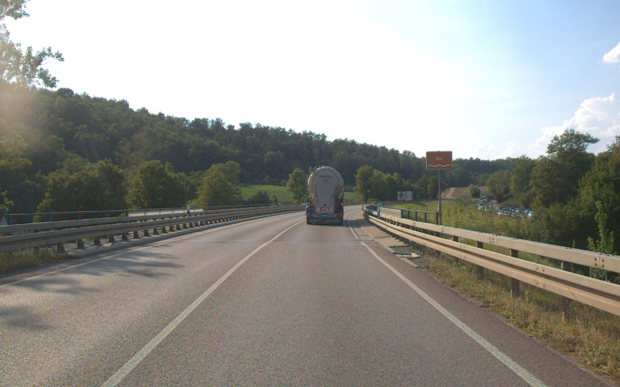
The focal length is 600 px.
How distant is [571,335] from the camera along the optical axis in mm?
6597

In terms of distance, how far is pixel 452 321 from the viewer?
7.67 meters

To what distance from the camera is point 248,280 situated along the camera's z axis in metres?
11.4

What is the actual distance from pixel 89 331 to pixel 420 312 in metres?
4.26

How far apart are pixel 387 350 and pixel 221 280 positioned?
5.65 m

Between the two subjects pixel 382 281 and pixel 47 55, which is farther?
pixel 47 55

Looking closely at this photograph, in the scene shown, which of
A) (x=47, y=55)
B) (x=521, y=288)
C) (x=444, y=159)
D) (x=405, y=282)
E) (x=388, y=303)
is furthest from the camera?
(x=47, y=55)

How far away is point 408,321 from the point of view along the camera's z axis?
7.65 m

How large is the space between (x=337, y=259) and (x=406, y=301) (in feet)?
21.5

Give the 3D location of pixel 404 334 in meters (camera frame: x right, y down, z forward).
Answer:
(1.09, 1.55, 6.89)

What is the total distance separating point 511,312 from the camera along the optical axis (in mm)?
8308

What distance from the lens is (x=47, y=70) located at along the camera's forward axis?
34.7 meters

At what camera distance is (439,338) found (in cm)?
676

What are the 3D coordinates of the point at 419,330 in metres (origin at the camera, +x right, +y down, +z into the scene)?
(1.31, 1.57, 7.18)

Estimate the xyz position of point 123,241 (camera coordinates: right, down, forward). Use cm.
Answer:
(-622, 154, 2009)

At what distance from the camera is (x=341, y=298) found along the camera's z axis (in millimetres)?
9461

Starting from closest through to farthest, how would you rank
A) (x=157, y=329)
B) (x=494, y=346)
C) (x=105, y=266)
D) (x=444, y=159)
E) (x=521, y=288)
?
(x=494, y=346)
(x=157, y=329)
(x=521, y=288)
(x=105, y=266)
(x=444, y=159)

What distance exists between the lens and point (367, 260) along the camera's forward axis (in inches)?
617

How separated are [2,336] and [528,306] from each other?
267 inches

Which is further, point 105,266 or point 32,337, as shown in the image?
point 105,266

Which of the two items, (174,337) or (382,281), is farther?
(382,281)

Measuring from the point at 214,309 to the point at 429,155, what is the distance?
1400 centimetres

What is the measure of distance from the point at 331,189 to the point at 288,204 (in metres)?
39.5
